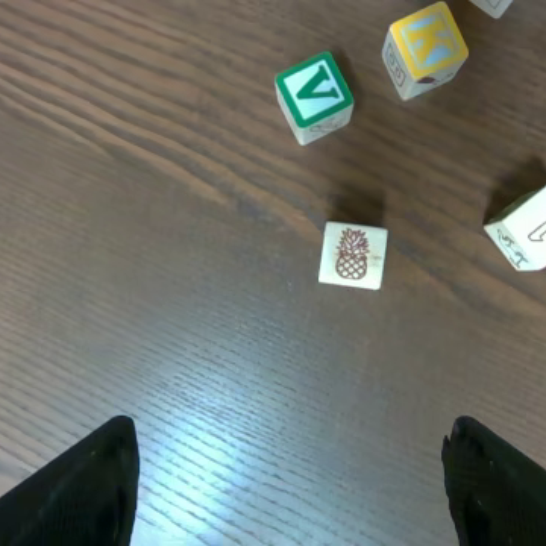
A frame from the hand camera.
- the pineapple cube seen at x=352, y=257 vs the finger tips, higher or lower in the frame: higher
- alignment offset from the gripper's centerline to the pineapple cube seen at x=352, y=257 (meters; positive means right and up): 0.032, -0.025
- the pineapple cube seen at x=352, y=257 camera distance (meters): 0.237
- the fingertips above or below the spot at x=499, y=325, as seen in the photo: below
